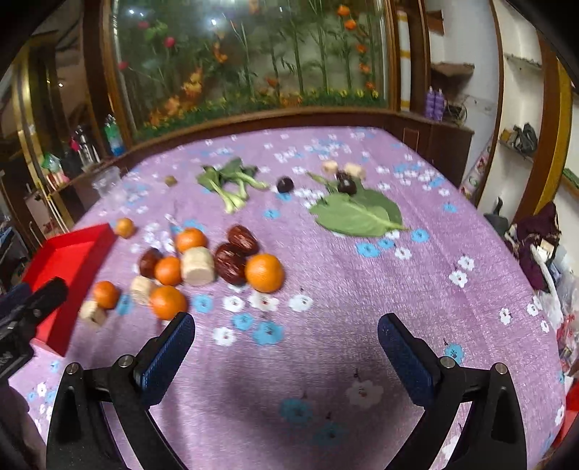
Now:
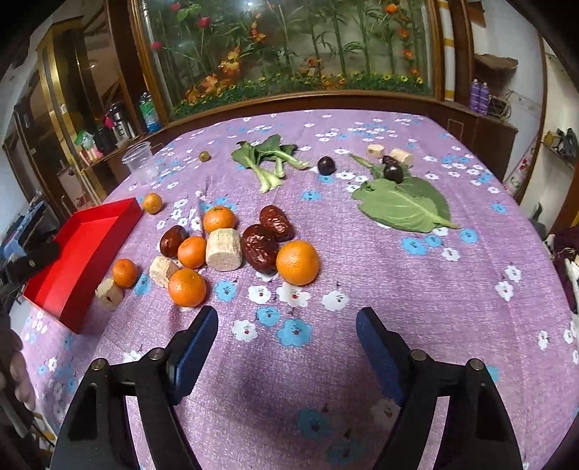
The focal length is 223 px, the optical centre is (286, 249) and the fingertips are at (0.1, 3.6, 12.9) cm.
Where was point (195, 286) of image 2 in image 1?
[176, 301]
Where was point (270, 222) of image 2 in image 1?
[237, 239]
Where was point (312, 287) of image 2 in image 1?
[279, 293]
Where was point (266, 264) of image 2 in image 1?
[237, 276]
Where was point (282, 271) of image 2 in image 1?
[252, 281]
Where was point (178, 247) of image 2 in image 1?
[154, 267]
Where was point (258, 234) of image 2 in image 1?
[228, 251]
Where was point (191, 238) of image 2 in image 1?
[167, 258]
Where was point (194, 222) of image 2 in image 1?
[167, 244]
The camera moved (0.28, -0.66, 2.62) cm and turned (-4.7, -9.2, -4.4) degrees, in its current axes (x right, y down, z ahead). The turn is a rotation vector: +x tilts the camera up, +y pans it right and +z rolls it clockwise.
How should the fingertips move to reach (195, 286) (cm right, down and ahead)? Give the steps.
In image 1: (176, 301)
Lens distortion: too large to triangulate
Depth by eye ≈ 17.6 cm
Right of the camera ≈ -7.7 cm
Down from the camera ≈ 3.2 cm
Offset = (right, down, depth) - fingertips = (-7.7, 3.2, 17.6) - (0.1, 3.6, 12.9) = (-7.8, -0.4, 4.7) cm
Between the fingers? no
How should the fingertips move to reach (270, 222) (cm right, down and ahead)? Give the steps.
In image 1: (237, 239)
Lens distortion: small
With the camera's turn undone = (237, 239) rotated by (4.7, 9.2, 4.4) degrees = (275, 219)
Shift in x = 275 - 270 = 5 px, too small to triangulate
Depth by eye ≈ 21.8 cm
Right of the camera = (x - centre x) × depth / focal length = (270 - 286) × 21.8 / 223 = -1.6 cm
Down from the camera = (y - centre y) × depth / focal length = (222 - 249) × 21.8 / 223 = -2.6 cm
Offset = (right, down, depth) - fingertips = (-1.6, -2.6, 21.8) - (0.1, 3.6, 12.9) = (-1.7, -6.2, 8.9) cm
Between the fingers? no
